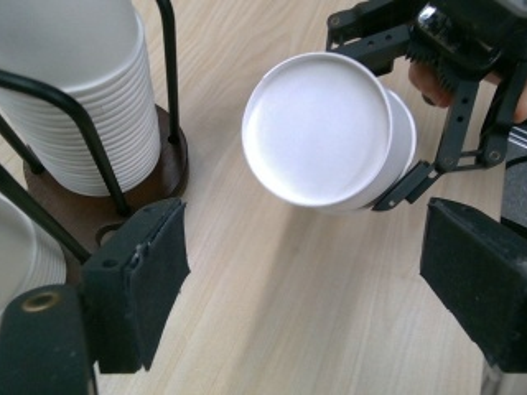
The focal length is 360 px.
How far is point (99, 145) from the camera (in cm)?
16.2
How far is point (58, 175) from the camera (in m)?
0.215
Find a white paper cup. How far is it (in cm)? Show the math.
Position in the image: (330, 127)
Edge pixels: (268, 189), (378, 80)
Span in pixels = √((378 − 268)² + (189 − 80)²) = 155 px
True span ≈ 5.4 cm
Distance from the camera = focal length × true span / span in pixels = 360 × 5.4 / 155 = 12.5 cm
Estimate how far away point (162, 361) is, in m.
0.211
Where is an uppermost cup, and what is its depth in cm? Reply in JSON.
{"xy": [86, 28], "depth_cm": 13.6}
